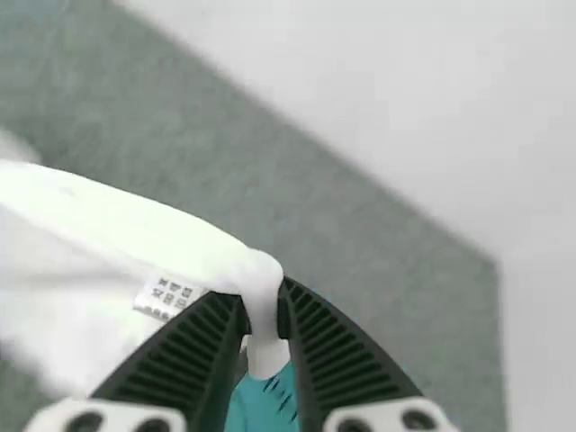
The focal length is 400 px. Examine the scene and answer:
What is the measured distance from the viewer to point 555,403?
49.7 cm

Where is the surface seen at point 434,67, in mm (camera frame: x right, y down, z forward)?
(157, -171, 465)

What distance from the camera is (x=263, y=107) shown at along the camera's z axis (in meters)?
0.531

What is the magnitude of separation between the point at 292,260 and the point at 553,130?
1.124ft

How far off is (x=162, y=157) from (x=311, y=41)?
8.76 inches

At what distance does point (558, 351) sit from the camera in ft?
1.715

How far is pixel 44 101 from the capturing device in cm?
38.0

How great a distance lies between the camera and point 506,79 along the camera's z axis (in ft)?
1.485

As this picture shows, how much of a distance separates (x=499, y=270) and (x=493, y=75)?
334 mm

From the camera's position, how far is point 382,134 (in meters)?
0.547

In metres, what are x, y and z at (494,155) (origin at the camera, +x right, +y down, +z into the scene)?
(0.255, -0.079, 0.527)

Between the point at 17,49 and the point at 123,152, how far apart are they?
138mm

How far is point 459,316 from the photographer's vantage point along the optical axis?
0.557 meters

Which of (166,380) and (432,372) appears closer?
(166,380)

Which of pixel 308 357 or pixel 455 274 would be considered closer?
pixel 308 357

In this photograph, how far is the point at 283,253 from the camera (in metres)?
0.449
